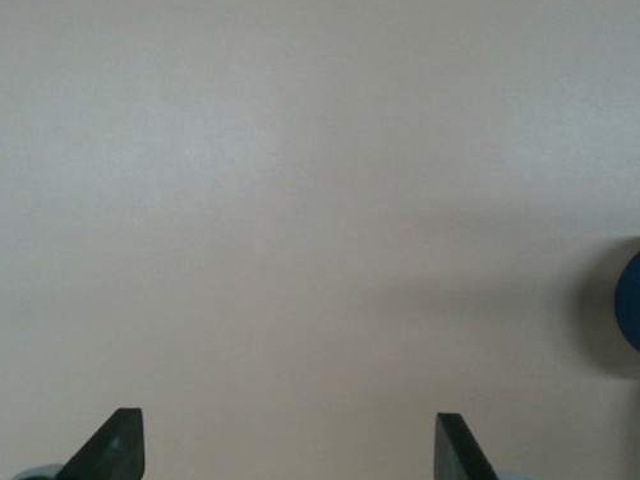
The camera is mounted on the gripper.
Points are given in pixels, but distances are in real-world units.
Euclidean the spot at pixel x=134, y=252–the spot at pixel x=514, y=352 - 48 centimetres
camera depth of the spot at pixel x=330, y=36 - 57 centimetres
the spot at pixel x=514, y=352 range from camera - 60 centimetres
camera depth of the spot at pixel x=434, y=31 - 56 centimetres
